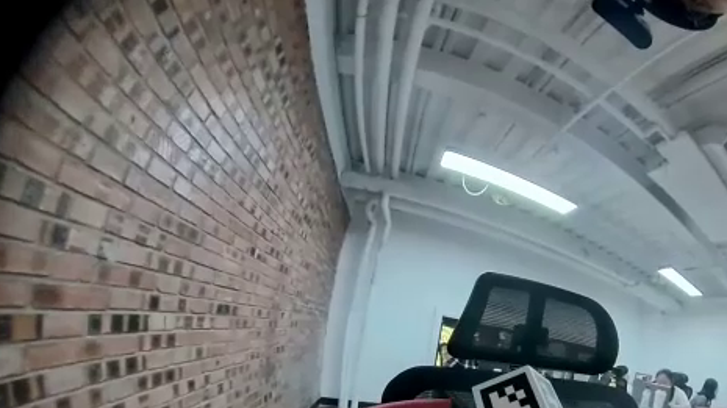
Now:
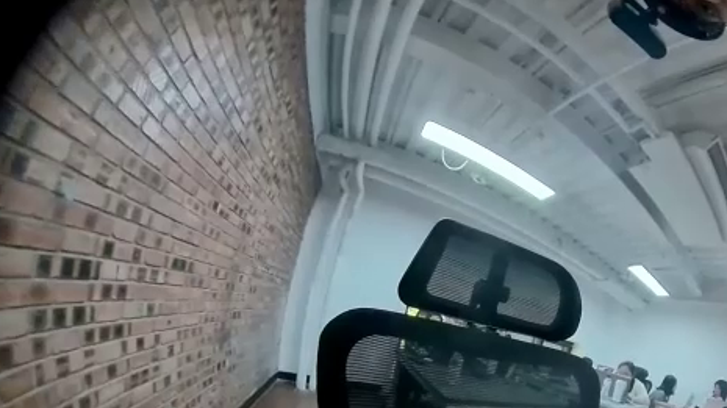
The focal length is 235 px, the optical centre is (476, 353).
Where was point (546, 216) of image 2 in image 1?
[570, 228]
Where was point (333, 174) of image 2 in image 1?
[360, 208]
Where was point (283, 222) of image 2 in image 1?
[317, 258]
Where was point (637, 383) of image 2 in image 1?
[677, 391]
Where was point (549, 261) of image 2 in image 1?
[582, 296]
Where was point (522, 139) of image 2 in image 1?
[539, 157]
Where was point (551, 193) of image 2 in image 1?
[572, 206]
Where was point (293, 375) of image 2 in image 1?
[335, 401]
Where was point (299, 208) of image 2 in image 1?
[331, 244]
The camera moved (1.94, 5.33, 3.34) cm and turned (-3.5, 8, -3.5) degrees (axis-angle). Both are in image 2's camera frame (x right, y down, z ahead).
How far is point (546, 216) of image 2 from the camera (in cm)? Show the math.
Match in image 1: (570, 228)
Lens distortion: too large to triangulate
Depth by eye: about 298.9 cm
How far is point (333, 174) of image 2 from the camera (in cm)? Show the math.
Match in image 1: (360, 208)
Lens distortion: too large to triangulate
Depth by eye: about 207.3 cm
